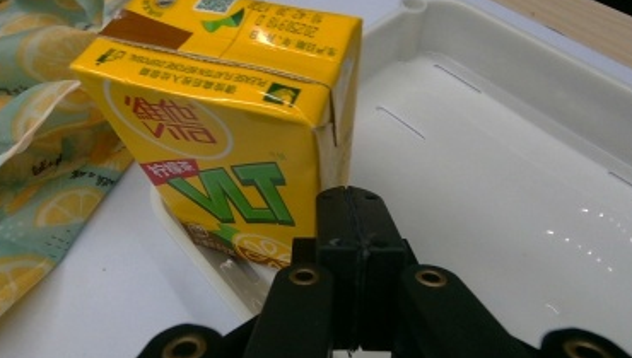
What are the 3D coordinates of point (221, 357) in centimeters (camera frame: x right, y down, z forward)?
(-1.4, 2.7, 5.5)

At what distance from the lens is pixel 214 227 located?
0.482ft

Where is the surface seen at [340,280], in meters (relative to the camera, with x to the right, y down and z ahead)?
(0.005, 0.021, 0.075)

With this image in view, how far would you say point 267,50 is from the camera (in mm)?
92

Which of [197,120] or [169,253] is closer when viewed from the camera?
[197,120]

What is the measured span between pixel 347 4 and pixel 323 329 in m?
0.275

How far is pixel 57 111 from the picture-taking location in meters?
0.164

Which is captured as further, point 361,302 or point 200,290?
point 200,290

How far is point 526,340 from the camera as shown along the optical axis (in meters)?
0.156

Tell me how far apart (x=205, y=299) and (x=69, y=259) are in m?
0.073

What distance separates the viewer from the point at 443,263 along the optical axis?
6.86 inches

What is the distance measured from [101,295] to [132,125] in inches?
4.20

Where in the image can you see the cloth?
(23, 155)

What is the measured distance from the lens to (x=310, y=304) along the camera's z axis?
62mm

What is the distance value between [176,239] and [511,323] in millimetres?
145

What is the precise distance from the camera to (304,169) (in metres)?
0.099

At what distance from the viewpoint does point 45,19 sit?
271mm

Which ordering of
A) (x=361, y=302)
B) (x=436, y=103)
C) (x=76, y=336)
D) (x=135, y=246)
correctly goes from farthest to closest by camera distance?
(x=436, y=103) > (x=135, y=246) > (x=76, y=336) > (x=361, y=302)

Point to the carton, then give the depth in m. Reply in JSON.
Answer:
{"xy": [222, 123], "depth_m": 0.091}

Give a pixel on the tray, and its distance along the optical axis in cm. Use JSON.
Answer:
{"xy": [496, 155], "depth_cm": 20.7}
